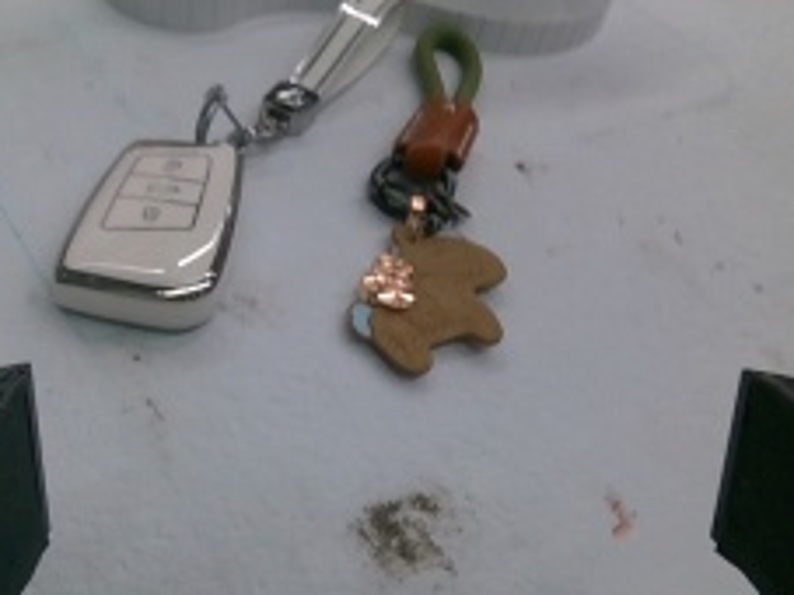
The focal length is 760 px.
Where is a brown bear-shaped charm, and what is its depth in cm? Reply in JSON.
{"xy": [445, 316], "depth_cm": 20.8}
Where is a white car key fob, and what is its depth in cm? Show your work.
Pixel: (141, 260)
Endpoints: (81, 214), (228, 243)
Size in the image = sqrt((228 - 81)^2 + (243 - 214)^2) = 150 px
True size: about 3.8 cm
Distance = focal length * true size / size in the image = 760 * 3.8 / 150 = 19.3 cm
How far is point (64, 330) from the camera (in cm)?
18.6
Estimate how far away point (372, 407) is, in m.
0.19
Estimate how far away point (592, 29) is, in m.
0.35
